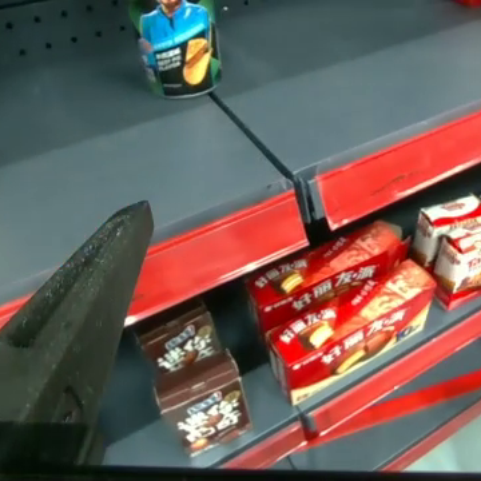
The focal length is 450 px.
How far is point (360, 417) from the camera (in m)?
0.988
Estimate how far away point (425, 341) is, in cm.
67.6
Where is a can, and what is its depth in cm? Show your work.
Pixel: (175, 22)
Endpoints: (140, 50), (217, 43)
Size in the image = sqrt((217 - 140)^2 + (50 - 43)^2) = 77 px
True size: about 6.2 cm
Depth = focal length * true size / size in the image = 450 * 6.2 / 77 = 36.2 cm
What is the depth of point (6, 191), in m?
0.309
